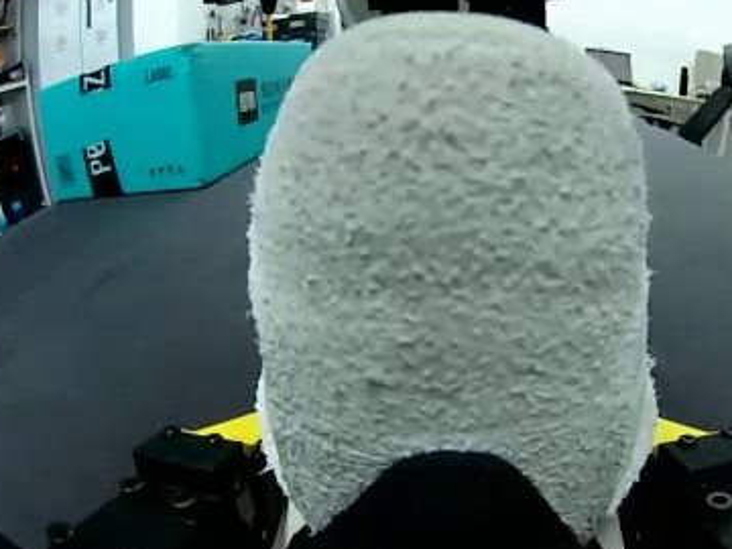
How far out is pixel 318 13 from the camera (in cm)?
251.5

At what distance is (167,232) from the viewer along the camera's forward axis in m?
0.34

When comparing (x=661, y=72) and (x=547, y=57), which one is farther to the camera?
(x=661, y=72)

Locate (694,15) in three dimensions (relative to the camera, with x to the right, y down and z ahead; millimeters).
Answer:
(2455, -2046, 2148)

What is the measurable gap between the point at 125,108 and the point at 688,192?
61.3 centimetres

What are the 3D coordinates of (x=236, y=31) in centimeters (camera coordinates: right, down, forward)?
(-116.9, -195.7, 305.8)

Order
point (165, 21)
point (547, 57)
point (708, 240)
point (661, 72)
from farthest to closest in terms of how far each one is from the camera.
point (165, 21) → point (661, 72) → point (708, 240) → point (547, 57)

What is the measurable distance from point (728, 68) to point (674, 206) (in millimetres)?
2960

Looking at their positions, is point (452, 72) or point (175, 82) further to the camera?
point (175, 82)

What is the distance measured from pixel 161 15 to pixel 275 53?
3404 millimetres

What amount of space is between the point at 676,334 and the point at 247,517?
19.1cm

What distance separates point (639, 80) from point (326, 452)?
3486mm

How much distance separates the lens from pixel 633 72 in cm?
247.0

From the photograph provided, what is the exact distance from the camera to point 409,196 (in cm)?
5.3

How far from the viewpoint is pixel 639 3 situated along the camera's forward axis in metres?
2.25

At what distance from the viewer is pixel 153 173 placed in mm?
441

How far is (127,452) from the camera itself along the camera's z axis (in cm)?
13.7

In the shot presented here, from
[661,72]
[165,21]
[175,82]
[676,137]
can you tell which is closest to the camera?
[175,82]

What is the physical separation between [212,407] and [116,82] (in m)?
0.42

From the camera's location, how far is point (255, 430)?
0.298 feet

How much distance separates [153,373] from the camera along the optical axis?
0.18 m

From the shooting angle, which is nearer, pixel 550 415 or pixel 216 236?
pixel 550 415

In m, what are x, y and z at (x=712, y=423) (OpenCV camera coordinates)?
(0.124, 0.059, 0.113)
